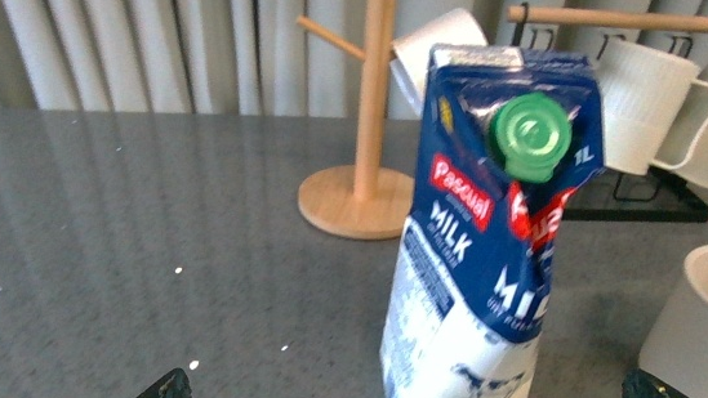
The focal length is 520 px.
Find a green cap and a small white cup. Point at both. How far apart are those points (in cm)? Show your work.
Green cap: pixel (530, 132), depth: about 19.3 cm
Small white cup: pixel (645, 83), depth: about 41.7 cm
Difference in the image plane: about 20.0 cm
Depth difference = 41.7 - 19.3 = 22.4 cm
Straight-line distance = sqrt(difference in the image plane^2 + depth difference^2) = sqrt(20.0^2 + 22.4^2) = 30.0 cm
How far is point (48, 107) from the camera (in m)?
0.653
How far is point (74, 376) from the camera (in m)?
0.316
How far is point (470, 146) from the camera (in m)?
0.191
